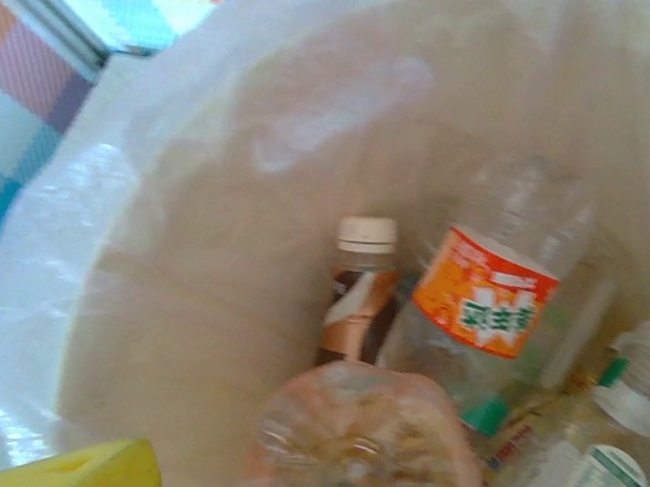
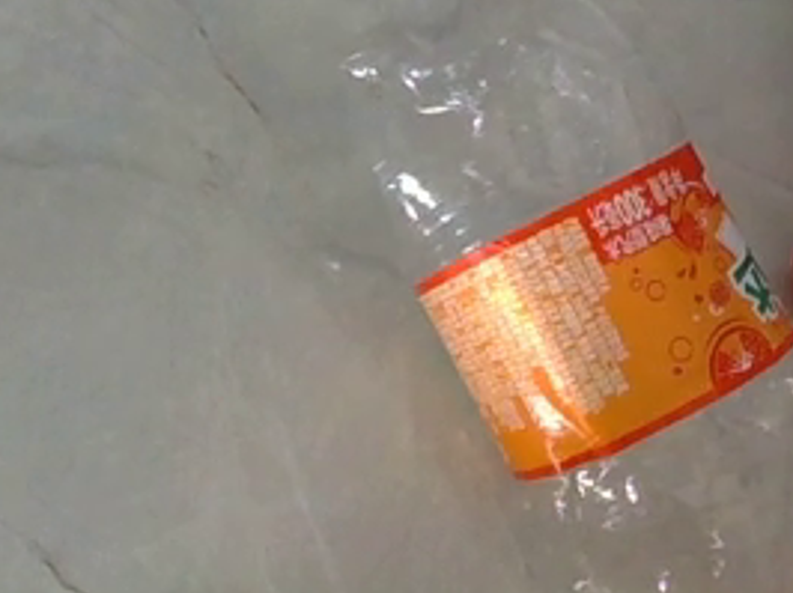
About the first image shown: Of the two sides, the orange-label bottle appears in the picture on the right.
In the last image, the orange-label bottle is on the right.
